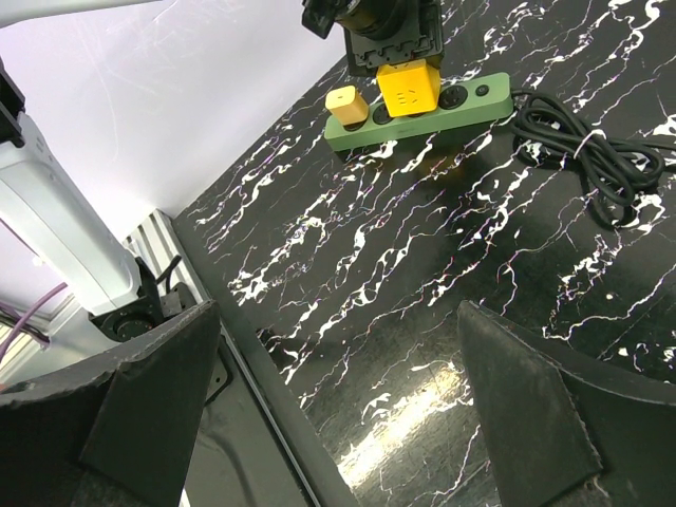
closest to cam between the surface at (325,252) and the surface at (379,442)? The surface at (379,442)
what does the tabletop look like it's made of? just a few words black marble with white veins
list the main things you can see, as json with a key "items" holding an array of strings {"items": ["green strip with round black holes", "yellow cube-shaped piece", "smaller tan-yellow block", "coiled black cable", "black marble-look tabletop", "white and black robot arm part", "dark gripper fingers", "purple cable"]}
How far is the surface at (66,415) from where the picture was taken? Around 0.068 m
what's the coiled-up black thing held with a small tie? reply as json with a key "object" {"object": "bundled cable"}
From the camera's point of view, is the surface at (566,283) or the plug at (409,90) farther away? The plug at (409,90)
